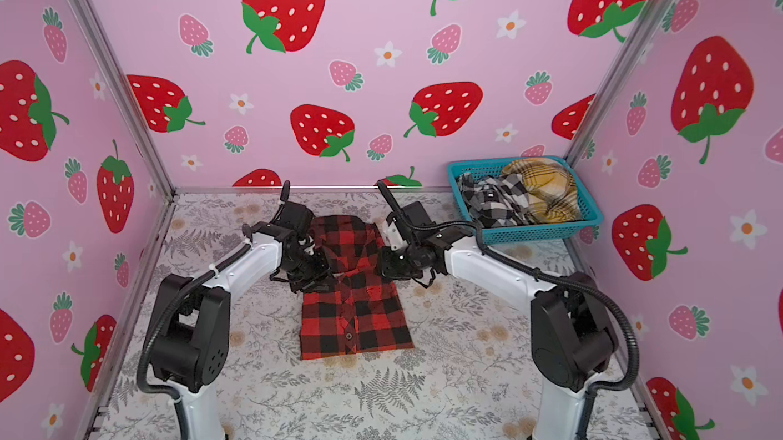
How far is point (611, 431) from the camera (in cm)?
80.9
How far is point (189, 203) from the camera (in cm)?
120.7
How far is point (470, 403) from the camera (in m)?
0.84
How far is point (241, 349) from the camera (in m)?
0.92
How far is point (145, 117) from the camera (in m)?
1.07
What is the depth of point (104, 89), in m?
0.95
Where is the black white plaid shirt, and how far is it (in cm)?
(502, 201), 107.6 cm
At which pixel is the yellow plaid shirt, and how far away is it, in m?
(552, 195), 1.087 m
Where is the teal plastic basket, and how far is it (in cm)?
(530, 198), 110.2 cm
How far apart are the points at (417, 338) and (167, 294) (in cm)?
60.0
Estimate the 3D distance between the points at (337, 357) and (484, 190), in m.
0.60
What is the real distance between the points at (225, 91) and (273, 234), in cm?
51.5
